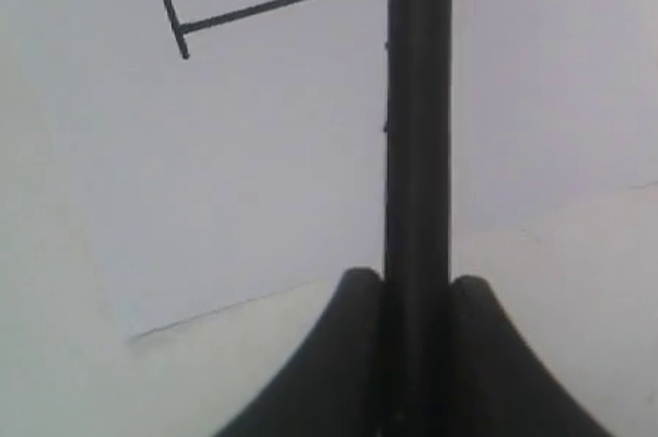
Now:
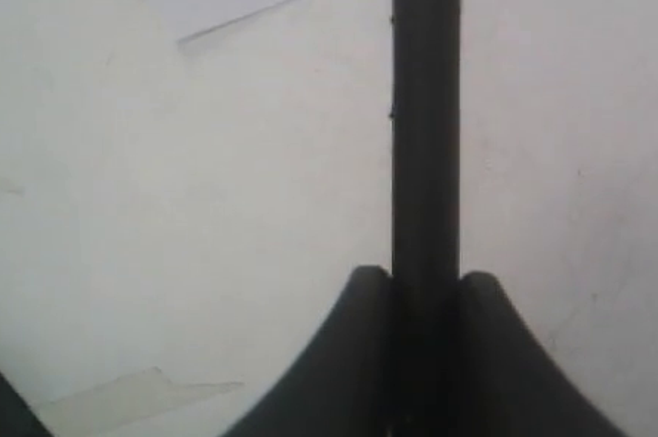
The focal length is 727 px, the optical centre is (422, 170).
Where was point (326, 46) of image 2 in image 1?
[264, 367]
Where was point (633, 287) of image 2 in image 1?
out of view
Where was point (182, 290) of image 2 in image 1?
out of view
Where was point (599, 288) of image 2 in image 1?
out of view
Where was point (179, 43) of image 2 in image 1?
[147, 363]
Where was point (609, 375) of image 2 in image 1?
out of view
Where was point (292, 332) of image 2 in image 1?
out of view
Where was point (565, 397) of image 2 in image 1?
on the gripper
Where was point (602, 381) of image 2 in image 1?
out of view
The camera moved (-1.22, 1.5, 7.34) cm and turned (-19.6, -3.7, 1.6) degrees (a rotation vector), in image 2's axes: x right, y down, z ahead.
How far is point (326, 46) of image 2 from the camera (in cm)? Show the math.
In image 1: (264, 367)
Lens distortion: small
Without the rotation = (264, 367) rotated by (19.6, 3.7, -1.6) degrees = (319, 116)
Shift in y = 116 - 46 = 70 px
Pixels from centre = 116 - 170 = -54 px
Depth = (focal length × move down - pixels from centre × move ahead) / shift = (727 × 1.5 - (-54) × 7.34) / 70 = (1090.5 - (-396.36)) / 70 = 1486.86 / 70 = 21.2 cm
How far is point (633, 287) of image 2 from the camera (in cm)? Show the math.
In image 1: out of view, so can't triangulate
Depth ≈ 24.7 cm
